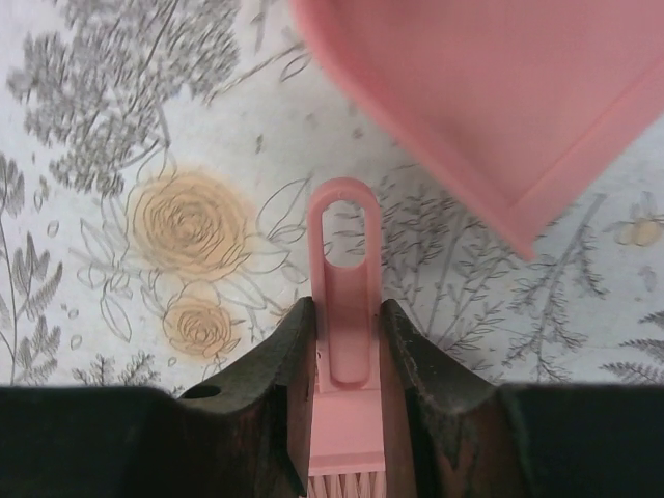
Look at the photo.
[request] Quick one: the pink brush near <344, 272> or point <63, 351>, which is farther out from the camera?
1) point <63, 351>
2) the pink brush near <344, 272>
[reply] 1
[request] Quick one: point <227, 196> or point <349, 448>, which is farther out from the camera?
1) point <349, 448>
2) point <227, 196>
[reply] 1
[request] Quick one: point <397, 350> or point <638, 317>, which is farther out from the camera?
1) point <638, 317>
2) point <397, 350>
[reply] 1
[request] Quick one: point <407, 127> or point <528, 188>, which is farther out from the camera?
1) point <407, 127>
2) point <528, 188>
[reply] 2
